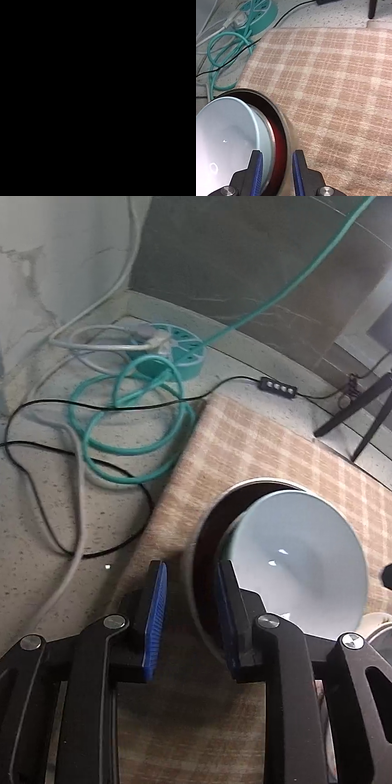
> Based on this photo, what's the distance between the round power strip at (x=258, y=12) and the blue bowl at (x=222, y=145) in cm?
32.0
> Based on this photo, what's the distance between pixel (x=225, y=100) and the steel bowl at (x=286, y=139) in cm?
7.0
> Based on this photo, what's the distance between pixel (x=289, y=57) and pixel (x=304, y=172) in cm?
22.0
> Based on this photo, what's the distance between pixel (x=200, y=171) and pixel (x=340, y=160) in cm?
15.4
